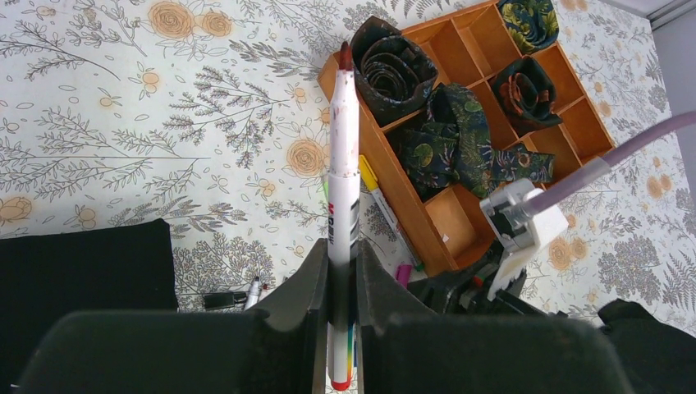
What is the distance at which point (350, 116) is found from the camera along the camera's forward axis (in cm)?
9.4

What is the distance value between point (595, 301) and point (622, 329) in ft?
1.291

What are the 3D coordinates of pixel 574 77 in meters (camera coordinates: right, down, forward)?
(0.314, -0.171, 0.489)

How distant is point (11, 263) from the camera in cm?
23.5

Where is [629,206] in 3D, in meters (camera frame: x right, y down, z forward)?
(0.448, 0.011, 0.558)

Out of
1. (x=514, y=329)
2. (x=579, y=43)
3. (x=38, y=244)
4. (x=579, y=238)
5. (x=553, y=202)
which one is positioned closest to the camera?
(x=514, y=329)

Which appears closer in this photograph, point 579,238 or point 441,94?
point 441,94

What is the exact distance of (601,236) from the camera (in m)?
0.515

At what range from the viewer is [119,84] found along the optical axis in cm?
30.5

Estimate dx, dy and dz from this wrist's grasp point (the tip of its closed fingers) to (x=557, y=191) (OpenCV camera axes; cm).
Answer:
(11.7, -2.4, 4.4)

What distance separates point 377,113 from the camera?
0.340 m

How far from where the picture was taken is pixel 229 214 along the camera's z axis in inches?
12.56

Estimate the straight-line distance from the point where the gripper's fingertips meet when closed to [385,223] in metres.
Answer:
0.234

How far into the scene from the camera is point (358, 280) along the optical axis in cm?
9.8

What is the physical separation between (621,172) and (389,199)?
0.446 m

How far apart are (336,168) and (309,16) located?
359 millimetres

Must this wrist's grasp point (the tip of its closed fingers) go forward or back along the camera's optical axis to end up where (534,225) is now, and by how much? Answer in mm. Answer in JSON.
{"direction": "forward", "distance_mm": 62}

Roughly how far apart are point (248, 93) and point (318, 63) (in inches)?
3.51

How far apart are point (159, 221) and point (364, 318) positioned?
259 millimetres

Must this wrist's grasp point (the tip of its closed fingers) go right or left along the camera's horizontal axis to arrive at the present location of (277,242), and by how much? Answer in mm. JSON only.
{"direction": "left", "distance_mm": 65}

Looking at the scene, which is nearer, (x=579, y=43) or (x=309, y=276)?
(x=309, y=276)

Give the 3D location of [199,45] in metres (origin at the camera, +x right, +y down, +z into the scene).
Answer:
(-0.145, -0.150, 0.341)

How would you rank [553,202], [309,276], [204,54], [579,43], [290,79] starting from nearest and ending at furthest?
[309,276] < [553,202] < [204,54] < [290,79] < [579,43]

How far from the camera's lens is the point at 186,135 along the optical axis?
318mm

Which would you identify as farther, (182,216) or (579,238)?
(579,238)

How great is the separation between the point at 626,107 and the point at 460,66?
0.396 metres

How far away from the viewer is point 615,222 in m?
0.536
